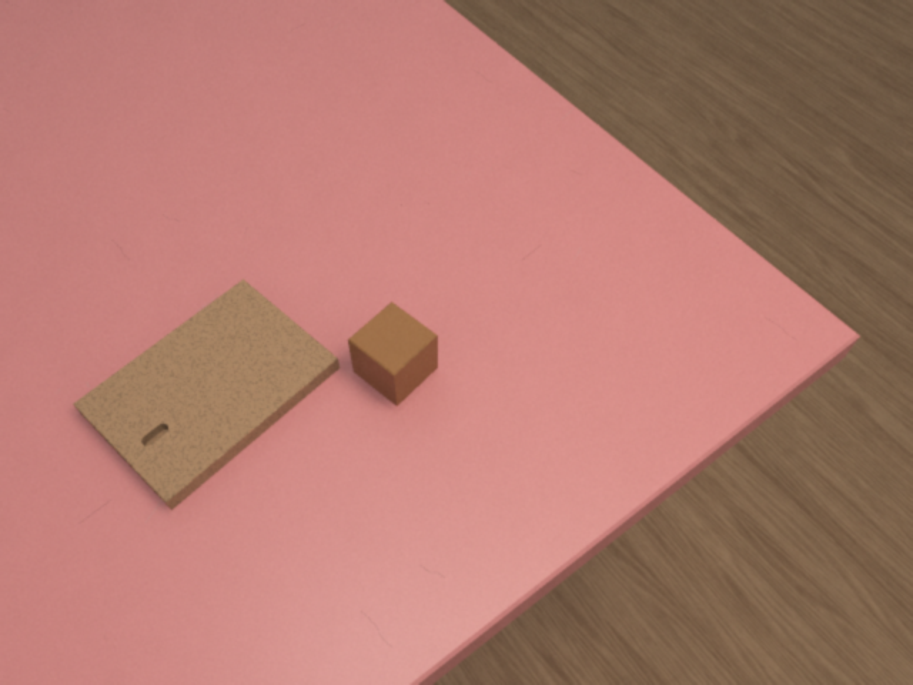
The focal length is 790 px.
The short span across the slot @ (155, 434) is 0.7 cm.
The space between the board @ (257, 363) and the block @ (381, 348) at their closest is 0.9 cm.
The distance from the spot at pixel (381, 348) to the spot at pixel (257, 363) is 7.8 cm.
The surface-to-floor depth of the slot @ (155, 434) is 0.7 cm.
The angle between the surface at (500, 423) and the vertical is 90°.
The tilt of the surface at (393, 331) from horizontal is 0°.
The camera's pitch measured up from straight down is 34°.
